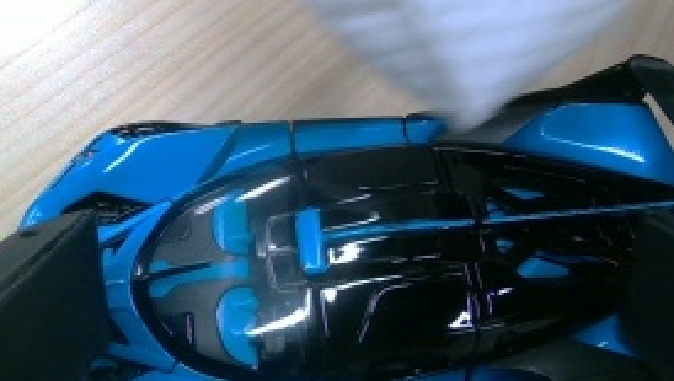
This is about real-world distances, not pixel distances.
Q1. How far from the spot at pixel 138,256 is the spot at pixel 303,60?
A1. roughly 8.2cm

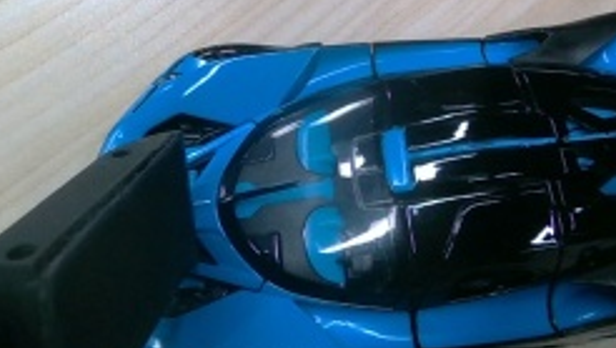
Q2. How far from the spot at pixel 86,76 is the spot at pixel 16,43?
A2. roughly 2.1cm

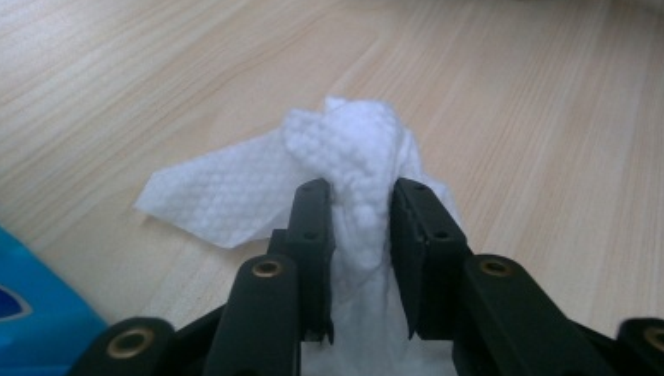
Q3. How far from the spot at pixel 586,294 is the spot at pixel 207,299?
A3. roughly 12.6cm

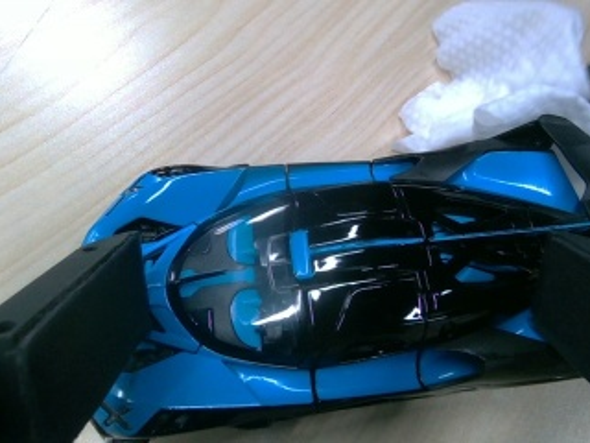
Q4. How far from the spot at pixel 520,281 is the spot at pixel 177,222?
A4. roughly 8.0cm

